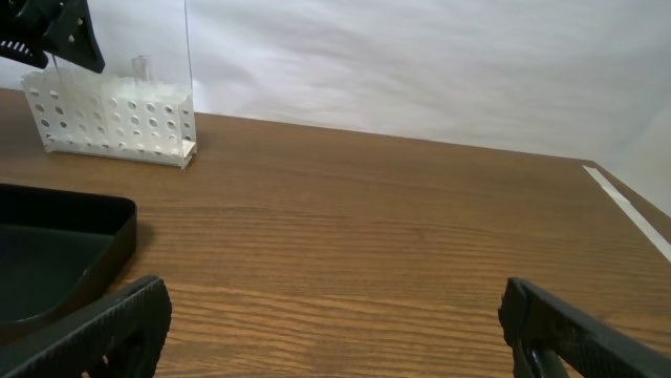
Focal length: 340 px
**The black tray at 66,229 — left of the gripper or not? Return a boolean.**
True

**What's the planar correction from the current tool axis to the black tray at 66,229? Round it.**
Left: 10in, down: 4in.

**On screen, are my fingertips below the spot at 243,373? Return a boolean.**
False.

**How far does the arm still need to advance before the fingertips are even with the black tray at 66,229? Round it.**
Approximately 8in.

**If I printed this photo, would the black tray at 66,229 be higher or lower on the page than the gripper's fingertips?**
Higher.

